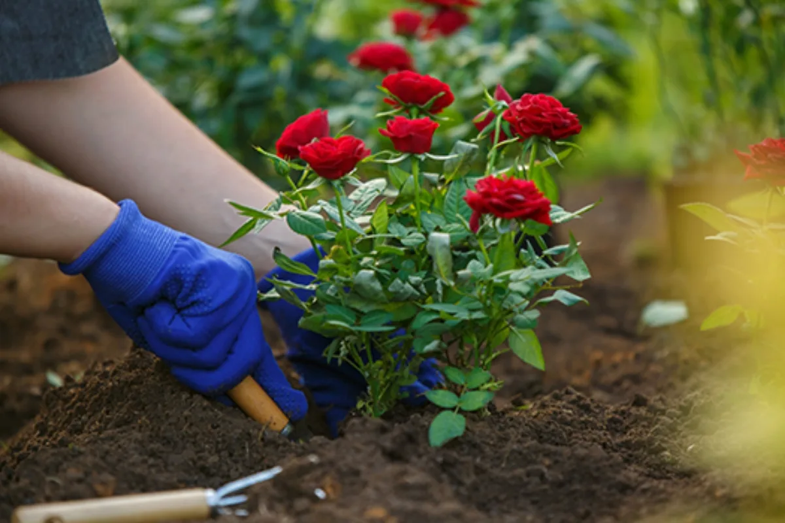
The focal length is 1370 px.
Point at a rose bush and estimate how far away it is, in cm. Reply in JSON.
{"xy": [427, 250], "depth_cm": 100.1}
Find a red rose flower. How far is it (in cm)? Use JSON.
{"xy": [507, 201], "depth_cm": 93.9}
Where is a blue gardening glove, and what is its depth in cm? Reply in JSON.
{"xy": [184, 306], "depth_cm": 106.9}
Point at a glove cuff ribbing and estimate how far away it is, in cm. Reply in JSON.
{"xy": [125, 255], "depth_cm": 105.5}
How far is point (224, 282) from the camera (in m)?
1.074
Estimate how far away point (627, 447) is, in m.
1.074
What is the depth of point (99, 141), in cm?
121.9
